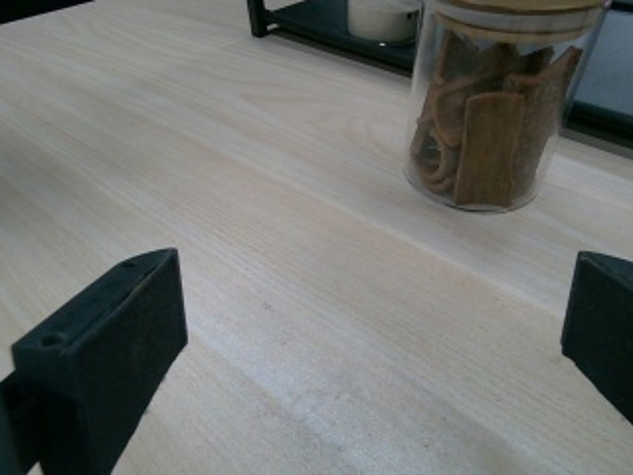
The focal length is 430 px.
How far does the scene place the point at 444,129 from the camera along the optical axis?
0.555 feet

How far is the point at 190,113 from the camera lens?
25.9 cm

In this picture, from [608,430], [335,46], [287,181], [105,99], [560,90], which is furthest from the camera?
[335,46]

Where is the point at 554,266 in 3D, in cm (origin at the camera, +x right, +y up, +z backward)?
(9.1, -1.1, -16.0)

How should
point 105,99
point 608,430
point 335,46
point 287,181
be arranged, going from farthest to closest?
point 335,46 → point 105,99 → point 287,181 → point 608,430

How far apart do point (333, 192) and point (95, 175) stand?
0.12 meters

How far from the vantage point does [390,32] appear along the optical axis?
0.29m

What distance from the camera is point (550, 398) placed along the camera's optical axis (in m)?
0.12

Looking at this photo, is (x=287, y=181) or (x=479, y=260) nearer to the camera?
(x=479, y=260)

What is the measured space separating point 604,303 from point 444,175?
0.11 meters

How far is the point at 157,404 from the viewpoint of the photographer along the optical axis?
0.421 ft

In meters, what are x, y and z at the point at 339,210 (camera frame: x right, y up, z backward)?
(0.010, 0.012, -0.188)

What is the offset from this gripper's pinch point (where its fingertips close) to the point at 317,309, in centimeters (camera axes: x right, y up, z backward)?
(-1.2, -1.9, -3.9)

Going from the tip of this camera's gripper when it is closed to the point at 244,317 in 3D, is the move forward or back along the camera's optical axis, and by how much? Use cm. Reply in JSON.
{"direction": "forward", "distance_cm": 3.8}

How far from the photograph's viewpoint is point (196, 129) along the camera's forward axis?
0.24m

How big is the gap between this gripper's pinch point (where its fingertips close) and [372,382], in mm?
42

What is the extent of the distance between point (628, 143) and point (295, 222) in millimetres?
181

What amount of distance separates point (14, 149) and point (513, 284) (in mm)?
258

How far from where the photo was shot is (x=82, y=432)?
6.2 centimetres

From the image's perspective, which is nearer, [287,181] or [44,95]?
[287,181]

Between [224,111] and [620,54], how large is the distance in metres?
0.26

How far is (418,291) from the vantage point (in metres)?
0.15

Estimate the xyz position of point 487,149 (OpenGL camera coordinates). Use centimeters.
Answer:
(6.7, 3.4, -16.6)

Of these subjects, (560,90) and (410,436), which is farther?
(560,90)

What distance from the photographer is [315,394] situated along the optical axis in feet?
0.42

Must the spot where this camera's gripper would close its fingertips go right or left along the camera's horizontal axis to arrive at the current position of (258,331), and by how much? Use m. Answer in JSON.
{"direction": "left", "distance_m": 0.032}

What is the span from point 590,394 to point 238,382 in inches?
4.14
